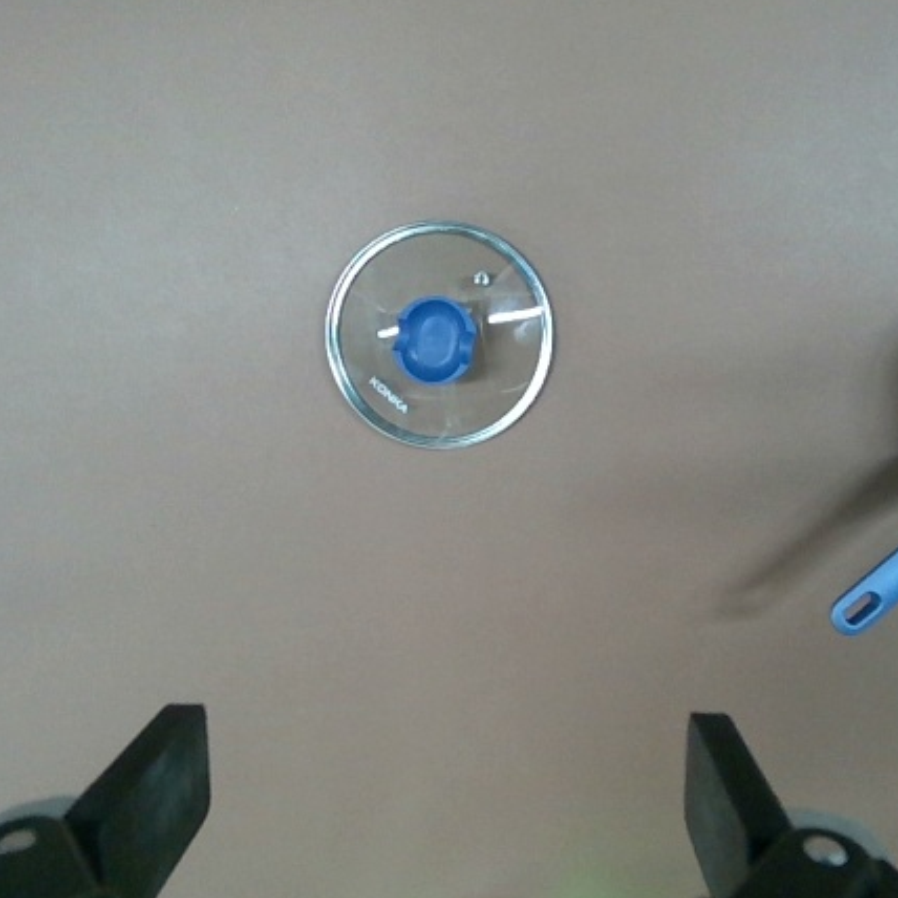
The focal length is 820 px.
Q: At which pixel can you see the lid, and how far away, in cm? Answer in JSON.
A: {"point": [441, 336], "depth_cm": 57.2}
